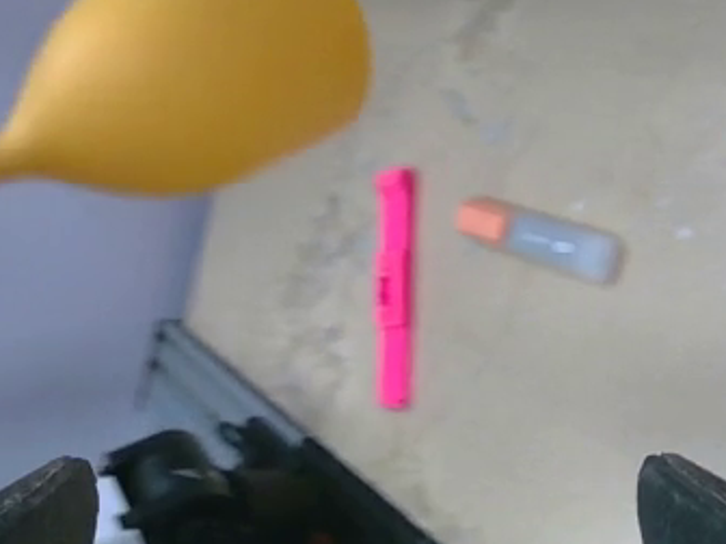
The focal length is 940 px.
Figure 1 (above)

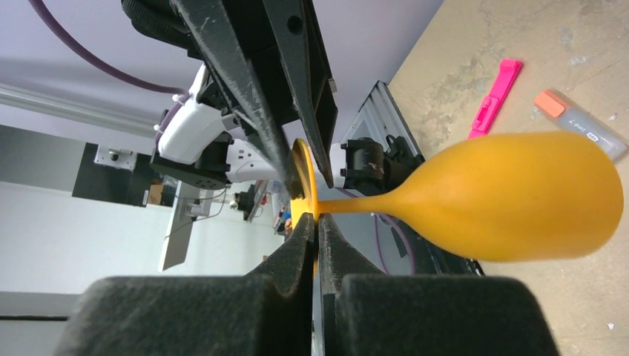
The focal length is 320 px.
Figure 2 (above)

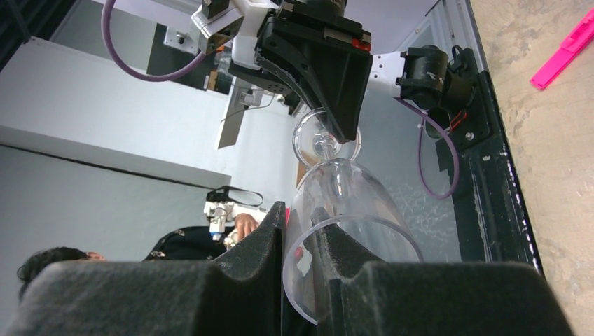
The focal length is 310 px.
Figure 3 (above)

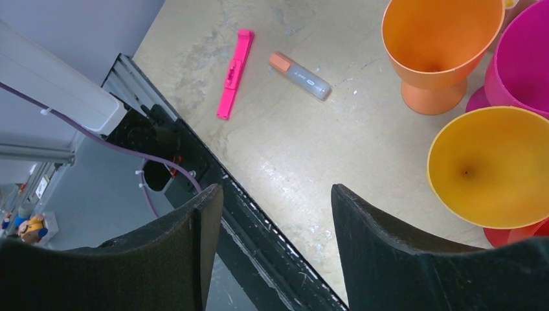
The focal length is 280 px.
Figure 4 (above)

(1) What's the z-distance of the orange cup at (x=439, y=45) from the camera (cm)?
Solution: 28
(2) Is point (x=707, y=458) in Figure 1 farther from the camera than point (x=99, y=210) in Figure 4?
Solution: no
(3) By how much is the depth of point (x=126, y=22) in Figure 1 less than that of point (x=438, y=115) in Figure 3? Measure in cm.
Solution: 31
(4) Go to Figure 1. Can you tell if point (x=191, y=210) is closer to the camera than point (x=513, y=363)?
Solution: no
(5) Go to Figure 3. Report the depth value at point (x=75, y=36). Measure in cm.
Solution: 279
